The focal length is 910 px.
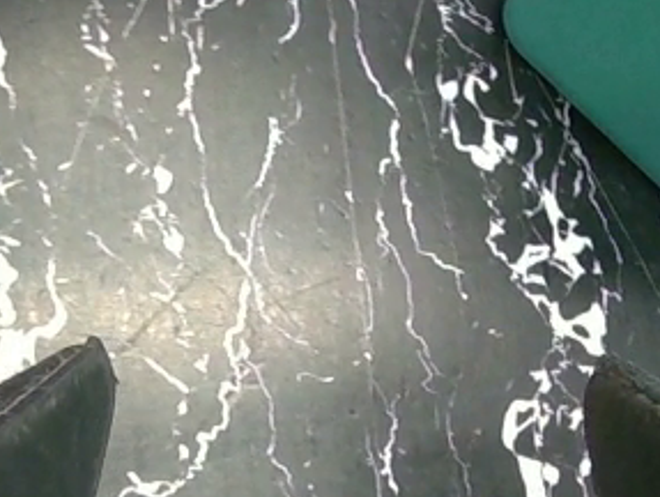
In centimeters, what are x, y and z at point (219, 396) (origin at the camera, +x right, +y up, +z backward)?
(-3.6, -4.9, -30.0)

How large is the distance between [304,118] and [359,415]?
0.360ft

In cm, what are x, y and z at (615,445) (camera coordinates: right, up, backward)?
(4.2, -2.9, -13.0)

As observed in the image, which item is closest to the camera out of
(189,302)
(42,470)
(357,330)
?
(42,470)

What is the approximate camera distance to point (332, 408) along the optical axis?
1.034ft

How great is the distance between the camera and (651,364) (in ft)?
1.23

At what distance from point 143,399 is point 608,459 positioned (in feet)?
0.61

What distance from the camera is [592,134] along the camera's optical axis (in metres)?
0.39

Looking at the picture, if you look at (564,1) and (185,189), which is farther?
(564,1)

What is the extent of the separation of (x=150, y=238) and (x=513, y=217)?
147 millimetres

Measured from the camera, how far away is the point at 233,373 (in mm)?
304

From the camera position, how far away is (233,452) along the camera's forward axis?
298 millimetres

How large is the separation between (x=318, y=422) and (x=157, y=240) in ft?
0.27

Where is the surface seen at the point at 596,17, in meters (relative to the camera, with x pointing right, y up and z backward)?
(0.100, 0.087, -0.337)

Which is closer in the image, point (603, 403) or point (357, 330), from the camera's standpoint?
point (603, 403)

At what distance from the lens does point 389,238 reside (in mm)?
338

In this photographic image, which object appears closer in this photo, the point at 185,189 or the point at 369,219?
the point at 185,189

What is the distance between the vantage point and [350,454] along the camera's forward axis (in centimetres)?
31.4

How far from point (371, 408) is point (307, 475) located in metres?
0.03

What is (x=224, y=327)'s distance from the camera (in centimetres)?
30.6

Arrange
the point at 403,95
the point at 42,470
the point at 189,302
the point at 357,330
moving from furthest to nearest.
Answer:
the point at 403,95 > the point at 357,330 > the point at 189,302 > the point at 42,470

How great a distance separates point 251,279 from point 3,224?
3.25 inches

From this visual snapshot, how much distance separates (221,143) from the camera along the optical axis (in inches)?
12.57
